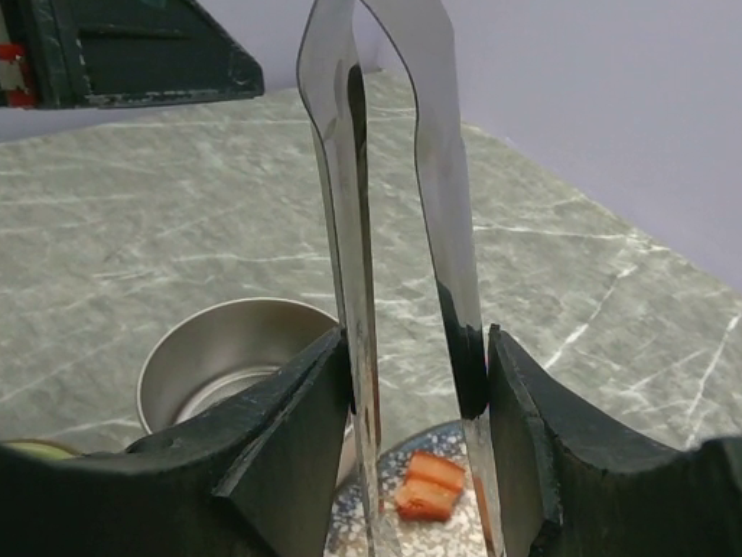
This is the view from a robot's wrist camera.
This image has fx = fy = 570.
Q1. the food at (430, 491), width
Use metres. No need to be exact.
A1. 0.03 metres.

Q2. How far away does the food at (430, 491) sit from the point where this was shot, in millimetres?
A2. 306 millimetres.

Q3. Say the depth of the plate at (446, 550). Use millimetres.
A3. 296 millimetres.

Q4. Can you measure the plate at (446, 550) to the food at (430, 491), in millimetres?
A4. 31 millimetres.

